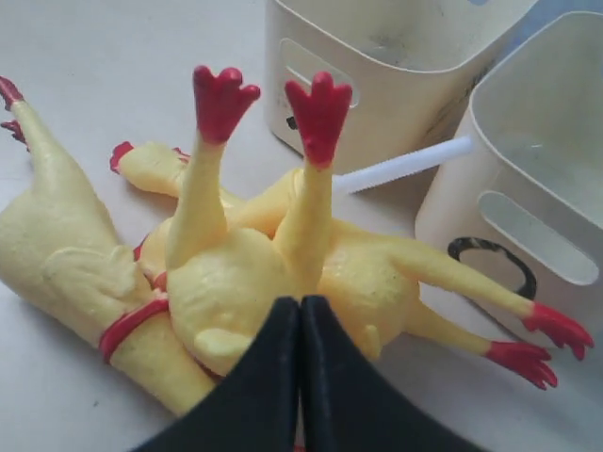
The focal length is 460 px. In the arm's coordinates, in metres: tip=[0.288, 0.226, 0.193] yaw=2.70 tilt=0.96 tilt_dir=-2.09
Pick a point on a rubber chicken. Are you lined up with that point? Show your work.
Rubber chicken: at (66, 261)
Where the gripper would land if lowered vertically: (253, 447)
Error right in the image ≈ -0.117 m
Error up in the image ≈ 0.084 m
Image right, in the arm's axes = (cos(yaw), sin(yaw)) = (cos(2.70), sin(2.70)) = (-0.904, 0.427)
Image up, in the arm's axes = (-sin(yaw), cos(yaw)) = (-0.427, -0.904)
Move = error right × image right + error up × image up = -0.117 × (-0.904, 0.427) + 0.084 × (-0.427, -0.904) = (0.070, -0.126) m
Target = tip + move = (0.288, 0.226) + (0.070, -0.126) = (0.358, 0.100) m
Length of the move = √(0.070² + (-0.126)²) = 0.144 m
Lined up (within 0.02 m)? 0.144 ≥ 0.02, so no
